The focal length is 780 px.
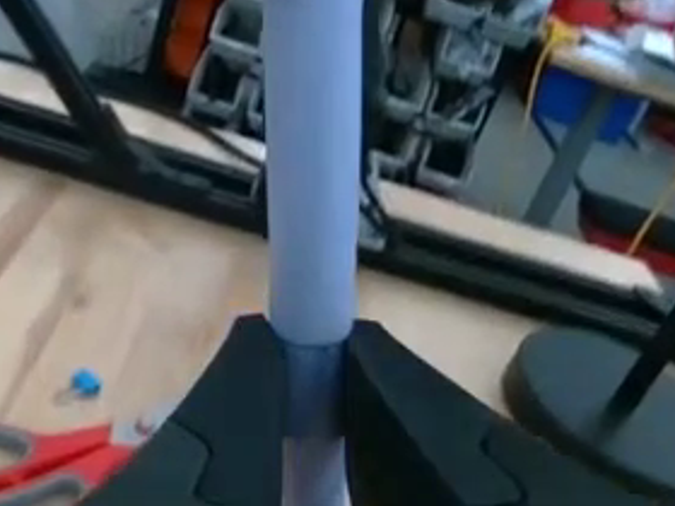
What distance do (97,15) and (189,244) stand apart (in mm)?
3022

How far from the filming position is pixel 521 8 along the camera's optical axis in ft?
6.880

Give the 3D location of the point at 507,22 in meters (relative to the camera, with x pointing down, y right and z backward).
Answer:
(-0.604, 0.434, -2.090)

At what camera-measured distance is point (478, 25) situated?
2100 millimetres

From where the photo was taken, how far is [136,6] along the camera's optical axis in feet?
9.131

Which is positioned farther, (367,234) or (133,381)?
(367,234)

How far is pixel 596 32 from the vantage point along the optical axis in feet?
7.927

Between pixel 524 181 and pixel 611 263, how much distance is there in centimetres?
228.0

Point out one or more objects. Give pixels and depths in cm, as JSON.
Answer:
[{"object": "grey pen", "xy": [314, 121], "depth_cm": 8.9}]

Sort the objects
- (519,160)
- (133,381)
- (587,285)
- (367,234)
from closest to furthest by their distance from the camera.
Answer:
(133,381)
(367,234)
(587,285)
(519,160)

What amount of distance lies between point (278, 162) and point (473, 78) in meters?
2.199

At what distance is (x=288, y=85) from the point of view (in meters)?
0.088

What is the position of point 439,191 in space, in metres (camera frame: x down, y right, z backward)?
(-0.183, 0.288, -2.342)

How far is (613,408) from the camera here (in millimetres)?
544

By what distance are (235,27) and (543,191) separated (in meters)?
1.175

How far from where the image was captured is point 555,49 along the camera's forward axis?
225.2cm

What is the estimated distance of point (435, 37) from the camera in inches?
86.42

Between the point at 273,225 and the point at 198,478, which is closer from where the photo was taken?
the point at 198,478
